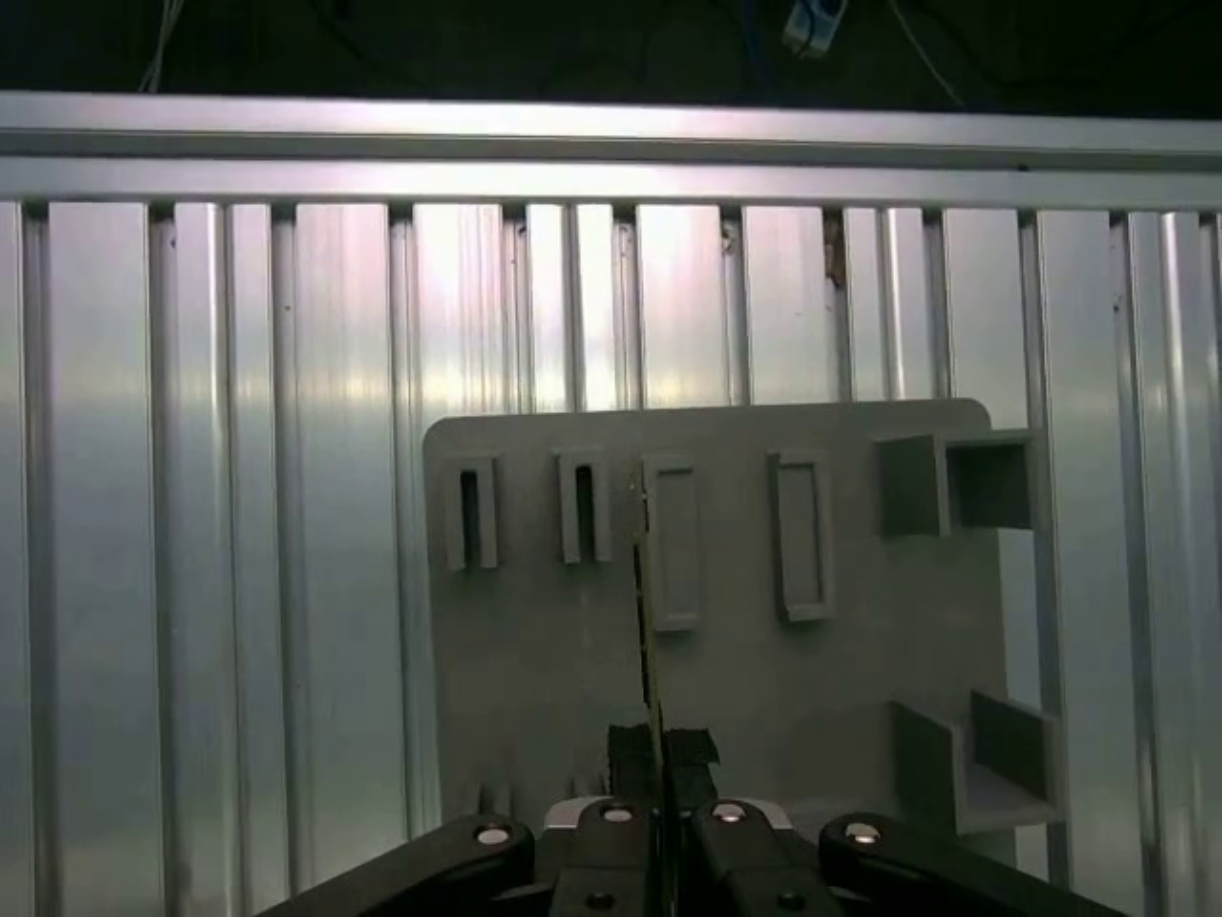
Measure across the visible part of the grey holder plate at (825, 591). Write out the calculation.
Real span ≈ 20.4 cm
Edge pixels: (434, 634), (999, 614)
Span in the image = sqrt((999 - 434)^2 + (634 - 614)^2) = 565 px
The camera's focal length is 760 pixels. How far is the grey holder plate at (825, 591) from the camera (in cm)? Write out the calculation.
Depth = focal length * real span / span in the image = 760 * 20.4 / 565 = 27.4 cm
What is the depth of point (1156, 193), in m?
0.299
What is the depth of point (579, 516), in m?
0.251
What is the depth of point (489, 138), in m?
0.267
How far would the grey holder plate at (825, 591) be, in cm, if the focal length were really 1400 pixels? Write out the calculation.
Depth = focal length * real span / span in the image = 1400 * 20.4 / 565 = 50.5 cm
